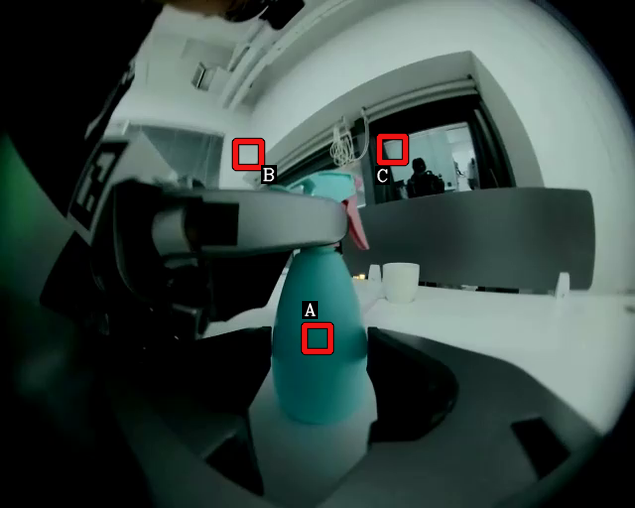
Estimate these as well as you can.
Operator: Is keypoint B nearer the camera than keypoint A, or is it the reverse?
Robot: Keypoint A is nearer the lens.
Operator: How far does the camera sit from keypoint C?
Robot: Estimated at 35.6 inches.
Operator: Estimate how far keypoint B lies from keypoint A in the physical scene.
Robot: About 77.6 inches.
